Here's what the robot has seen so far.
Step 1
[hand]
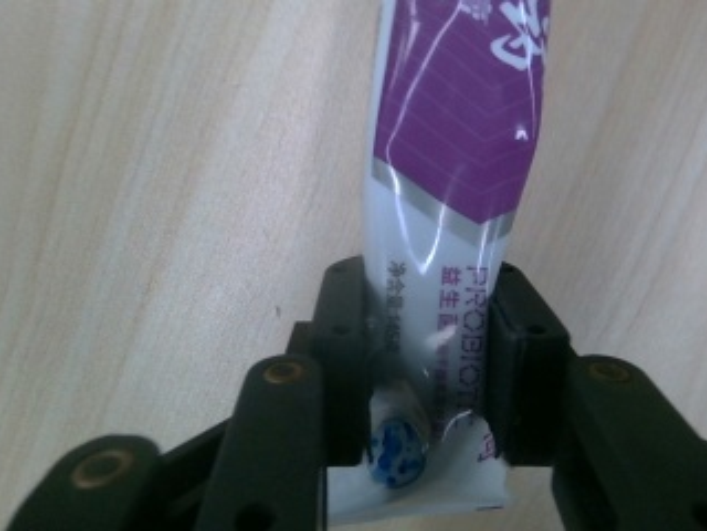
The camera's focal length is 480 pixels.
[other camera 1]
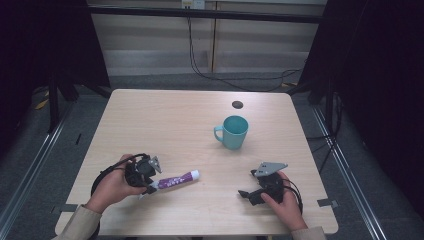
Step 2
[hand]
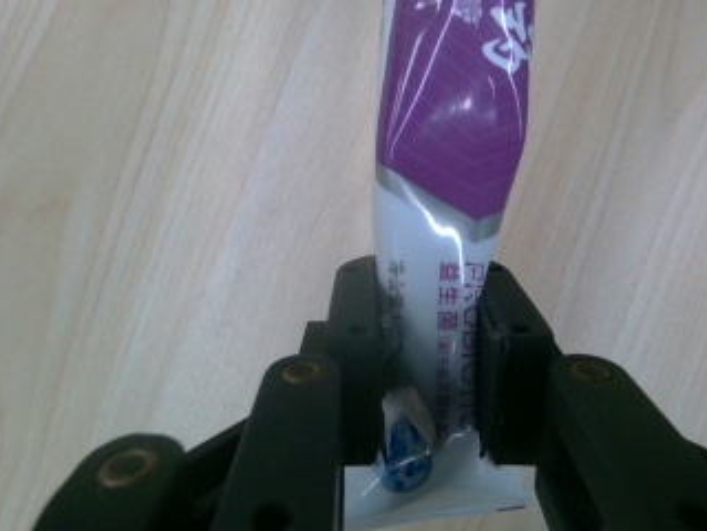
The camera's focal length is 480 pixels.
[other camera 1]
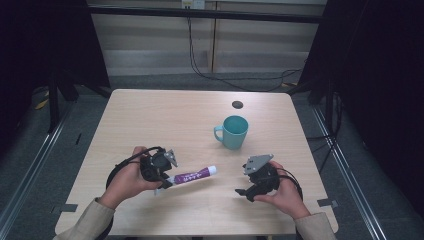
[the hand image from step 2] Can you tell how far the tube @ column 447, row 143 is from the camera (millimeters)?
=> 73 millimeters
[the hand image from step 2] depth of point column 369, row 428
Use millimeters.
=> 75 millimeters
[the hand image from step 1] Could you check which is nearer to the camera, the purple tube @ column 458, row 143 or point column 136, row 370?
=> The purple tube @ column 458, row 143
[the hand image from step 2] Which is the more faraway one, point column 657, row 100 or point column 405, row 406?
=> Point column 657, row 100
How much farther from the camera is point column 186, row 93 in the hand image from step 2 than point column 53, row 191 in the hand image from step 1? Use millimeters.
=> 33 millimeters
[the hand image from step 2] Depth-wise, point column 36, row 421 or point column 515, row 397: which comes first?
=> Point column 515, row 397
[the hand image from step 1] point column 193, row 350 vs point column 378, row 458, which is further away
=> Point column 193, row 350
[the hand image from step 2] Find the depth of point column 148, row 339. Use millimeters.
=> 153 millimeters
